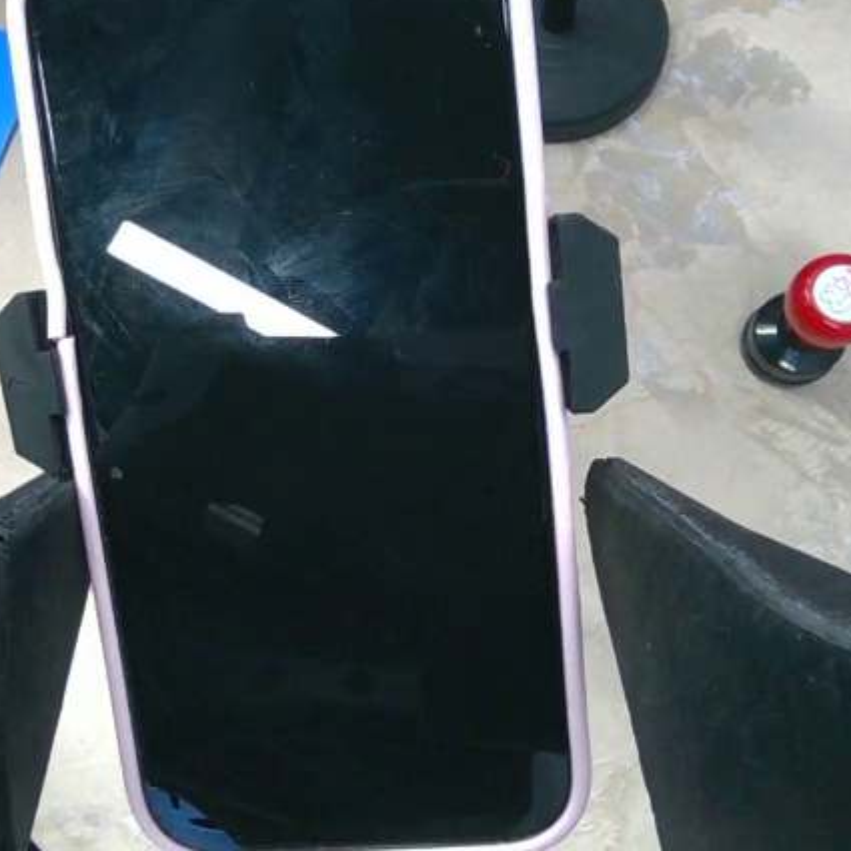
**To put the phone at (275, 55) at the image centre by turning the camera, should the camera turn left or right?**
Left.

**Split the photo with one vertical cut so the red-capped knob and the phone land in different parts: is the phone in the right or left part?**
Left.

**If the wrist camera were remounted upside down, on which side of the gripper would the red-capped knob show up in its photos, left or right?**
Left.

